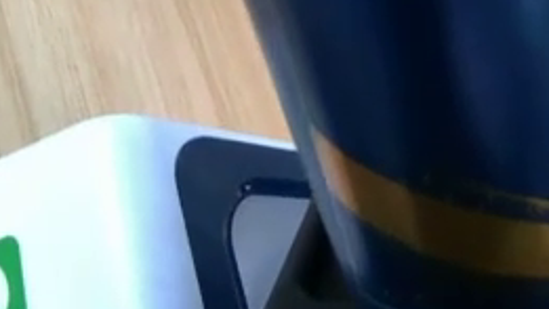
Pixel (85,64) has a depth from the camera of 234 mm.
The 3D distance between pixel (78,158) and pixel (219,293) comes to 32 mm.
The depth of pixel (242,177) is 144 mm.
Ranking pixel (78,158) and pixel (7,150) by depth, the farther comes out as pixel (7,150).
